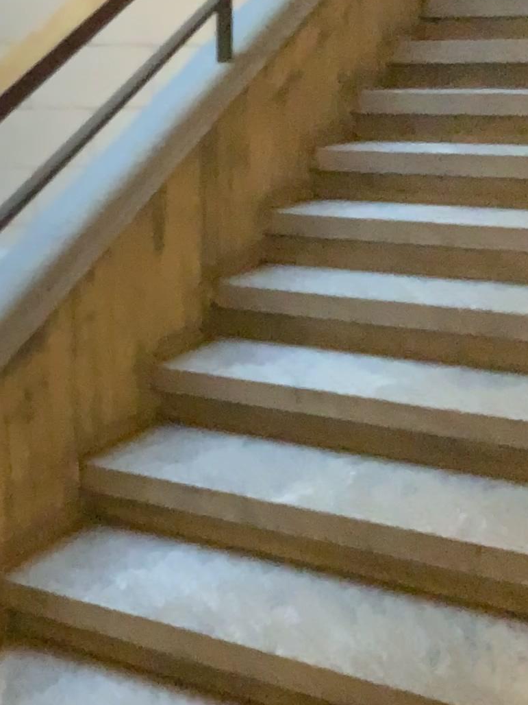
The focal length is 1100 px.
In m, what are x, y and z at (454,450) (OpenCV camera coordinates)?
(0.42, 0.22, 2.43)

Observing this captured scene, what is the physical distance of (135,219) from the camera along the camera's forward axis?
2.65 meters

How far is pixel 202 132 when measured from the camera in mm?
2923

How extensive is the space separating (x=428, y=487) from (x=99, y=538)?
739mm

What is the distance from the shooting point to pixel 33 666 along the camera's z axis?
7.22 ft

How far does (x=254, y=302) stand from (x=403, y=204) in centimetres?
55

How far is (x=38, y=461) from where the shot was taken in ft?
7.81

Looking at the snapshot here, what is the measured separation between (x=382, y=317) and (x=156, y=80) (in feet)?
2.73

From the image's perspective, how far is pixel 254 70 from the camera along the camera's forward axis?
3.13m

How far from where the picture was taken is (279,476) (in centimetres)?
243

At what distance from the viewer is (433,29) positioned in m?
4.18

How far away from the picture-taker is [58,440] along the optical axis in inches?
96.1

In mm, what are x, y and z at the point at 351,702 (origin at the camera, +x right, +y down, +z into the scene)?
(156, 621, 1945)

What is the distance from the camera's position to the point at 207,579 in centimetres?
227

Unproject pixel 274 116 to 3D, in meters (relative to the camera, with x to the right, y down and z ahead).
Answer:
(0.03, -0.68, 3.24)
